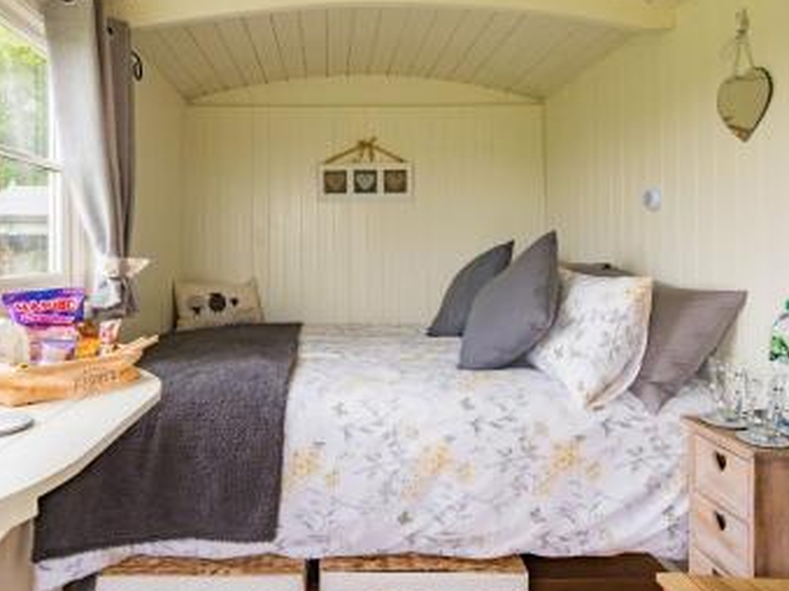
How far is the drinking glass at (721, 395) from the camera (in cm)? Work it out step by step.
Endpoints: (720, 359), (728, 424)
Actual size ≈ 18.1 cm
Size in the image = √((728 - 720)² + (424 - 359)²) = 65 px
Focal length ≈ 590 px
Distance from the camera = focal length × actual size / size in the image = 590 × 18.1 / 65 = 164.3 cm
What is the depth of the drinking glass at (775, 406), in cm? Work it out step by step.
Endpoints: (772, 375), (778, 446)
Actual size ≈ 17.8 cm
Size in the image = √((778 - 772)² + (446 - 375)²) = 71 px
Distance from the camera = focal length × actual size / size in the image = 590 × 17.8 / 71 = 147.9 cm
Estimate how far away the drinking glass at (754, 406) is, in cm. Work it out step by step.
Endpoints: (757, 374), (755, 433)
Actual size ≈ 16.1 cm
Size in the image = √((757 - 755)² + (433 - 374)²) = 59 px
Distance from the camera = focal length × actual size / size in the image = 590 × 16.1 / 59 = 161.0 cm
